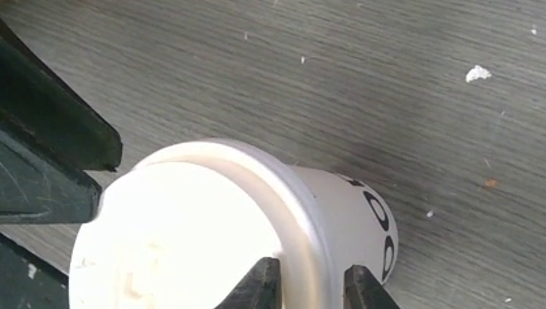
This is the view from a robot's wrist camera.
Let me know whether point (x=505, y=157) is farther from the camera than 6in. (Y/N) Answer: Y
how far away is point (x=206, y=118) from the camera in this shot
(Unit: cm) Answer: Roughly 30.4cm.
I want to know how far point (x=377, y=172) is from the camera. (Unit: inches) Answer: Point (x=377, y=172) sits about 10.1in away.
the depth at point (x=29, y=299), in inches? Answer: 14.8in, roughly.
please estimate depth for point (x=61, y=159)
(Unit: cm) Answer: 16.6cm or so.
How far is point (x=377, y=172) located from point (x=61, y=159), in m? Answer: That's roughly 0.141m.
